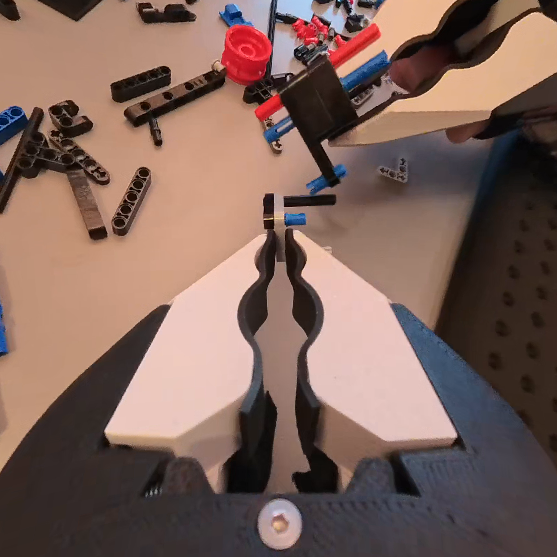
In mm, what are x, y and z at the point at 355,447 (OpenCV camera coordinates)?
(14, 31, 66)

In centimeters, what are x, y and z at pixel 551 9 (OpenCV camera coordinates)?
(11.2, -11.1, 14.6)

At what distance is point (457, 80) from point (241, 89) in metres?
0.151

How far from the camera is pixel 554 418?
0.199 metres

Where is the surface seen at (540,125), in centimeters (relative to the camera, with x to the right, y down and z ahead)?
(19.0, -11.2, 25.8)

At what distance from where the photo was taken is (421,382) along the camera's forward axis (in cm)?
7.4

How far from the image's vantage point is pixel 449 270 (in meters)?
0.242

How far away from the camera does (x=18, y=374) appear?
150 millimetres

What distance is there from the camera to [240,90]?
0.242 metres

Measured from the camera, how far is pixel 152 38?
0.769 feet

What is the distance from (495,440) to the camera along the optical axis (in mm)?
63

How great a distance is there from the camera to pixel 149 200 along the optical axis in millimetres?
195

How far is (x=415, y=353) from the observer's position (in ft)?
0.263

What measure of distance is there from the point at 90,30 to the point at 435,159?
25.1cm

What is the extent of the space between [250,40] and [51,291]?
0.653 ft

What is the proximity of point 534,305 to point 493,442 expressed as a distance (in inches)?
8.02
